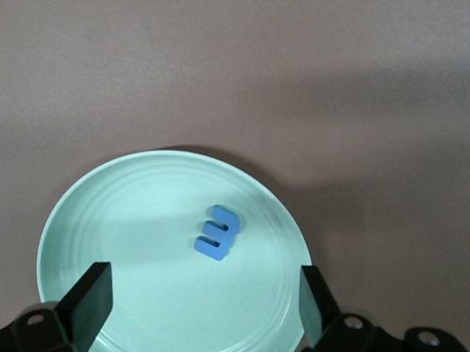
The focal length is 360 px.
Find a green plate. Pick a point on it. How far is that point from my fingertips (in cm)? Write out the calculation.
Where the fingertips would meet: at (206, 286), depth ≈ 16.4 cm
Green plate: at (190, 309), depth ≈ 28.2 cm
Ahead = object depth - fingertip depth = 28.2 - 16.4 = 11.8 cm
Right of the fingertips ≈ -2.0 cm
Down from the fingertips ≈ 6.3 cm
Distance = sqrt(ahead^2 + right^2 + down^2) = sqrt(11.8^2 + (-2.0)^2 + 6.3^2) = 13.5 cm
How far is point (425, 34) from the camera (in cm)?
23.9
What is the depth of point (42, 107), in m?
0.264
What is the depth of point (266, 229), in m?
0.264
